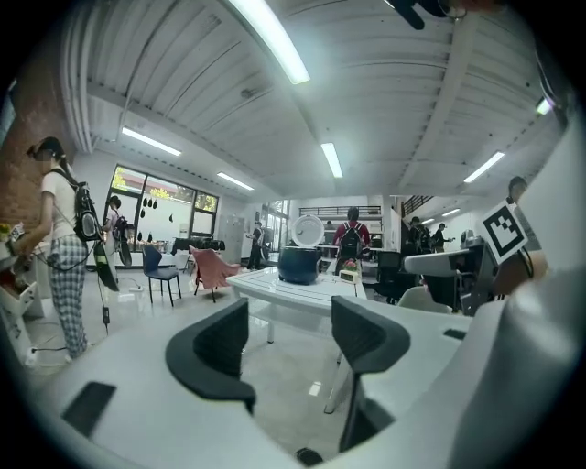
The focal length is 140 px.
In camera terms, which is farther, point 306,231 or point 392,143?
point 392,143

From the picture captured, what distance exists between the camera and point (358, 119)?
1.552 m

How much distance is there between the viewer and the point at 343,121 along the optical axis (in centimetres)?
164.0

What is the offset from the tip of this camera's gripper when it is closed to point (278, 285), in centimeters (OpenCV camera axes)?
(-8.7, 26.0, 66.5)

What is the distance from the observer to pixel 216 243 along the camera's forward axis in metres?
3.436

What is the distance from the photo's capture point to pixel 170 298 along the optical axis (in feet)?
4.760

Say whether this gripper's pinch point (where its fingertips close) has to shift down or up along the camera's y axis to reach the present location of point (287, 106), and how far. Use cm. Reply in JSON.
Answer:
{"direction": "up", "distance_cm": 172.2}

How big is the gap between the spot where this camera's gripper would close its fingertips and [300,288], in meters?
0.697

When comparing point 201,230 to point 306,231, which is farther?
point 201,230

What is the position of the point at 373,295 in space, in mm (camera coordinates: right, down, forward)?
(1707, 1351, 2537)

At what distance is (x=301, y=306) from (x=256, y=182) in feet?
12.399

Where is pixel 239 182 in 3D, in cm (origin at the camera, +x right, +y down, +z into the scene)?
(-134.9, -125.1, 329.9)

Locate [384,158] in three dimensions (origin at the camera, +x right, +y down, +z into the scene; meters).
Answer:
(1.871, -1.506, 2.327)

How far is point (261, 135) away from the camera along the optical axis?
2054 millimetres

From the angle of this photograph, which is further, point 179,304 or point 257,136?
point 257,136

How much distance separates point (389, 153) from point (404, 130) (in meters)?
0.639

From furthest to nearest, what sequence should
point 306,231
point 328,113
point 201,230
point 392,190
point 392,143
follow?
point 201,230 → point 392,190 → point 392,143 → point 328,113 → point 306,231

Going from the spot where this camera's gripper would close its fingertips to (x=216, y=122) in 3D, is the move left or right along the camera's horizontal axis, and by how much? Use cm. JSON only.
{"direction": "left", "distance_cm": 119.8}

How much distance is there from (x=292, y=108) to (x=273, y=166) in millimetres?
1727

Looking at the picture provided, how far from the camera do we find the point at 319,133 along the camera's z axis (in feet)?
6.412

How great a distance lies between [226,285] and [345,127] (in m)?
3.089

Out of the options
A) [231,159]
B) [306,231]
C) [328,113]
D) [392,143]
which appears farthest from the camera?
[231,159]

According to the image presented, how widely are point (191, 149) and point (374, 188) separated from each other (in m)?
4.662

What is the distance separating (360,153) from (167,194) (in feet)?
15.589

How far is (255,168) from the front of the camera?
10.558ft

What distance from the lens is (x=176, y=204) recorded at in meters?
3.187

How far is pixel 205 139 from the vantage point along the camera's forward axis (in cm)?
206.9
